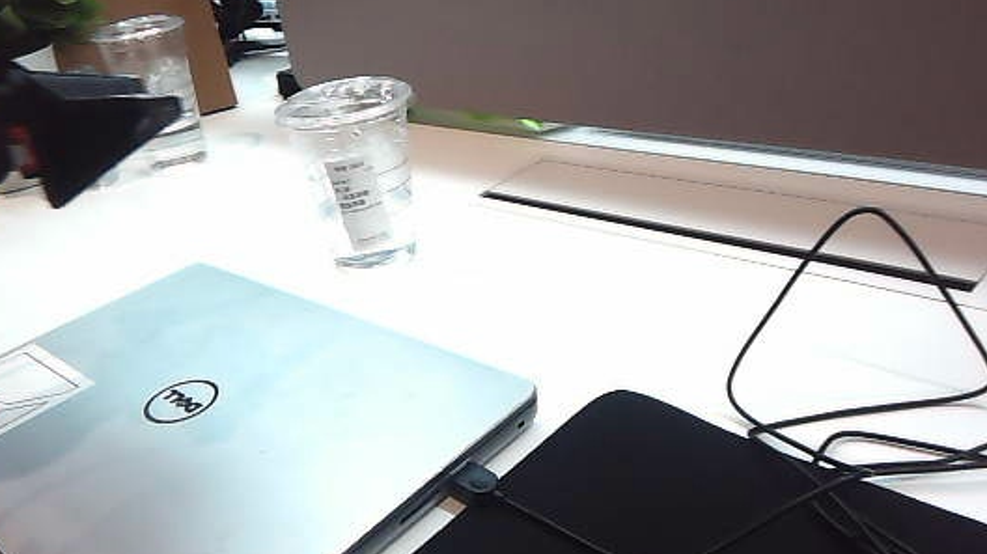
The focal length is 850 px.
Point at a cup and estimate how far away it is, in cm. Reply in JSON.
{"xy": [346, 124], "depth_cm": 55.5}
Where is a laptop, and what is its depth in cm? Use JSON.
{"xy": [196, 454], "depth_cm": 42.1}
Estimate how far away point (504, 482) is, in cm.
38.7
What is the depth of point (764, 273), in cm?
53.3
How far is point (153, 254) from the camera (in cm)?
71.5
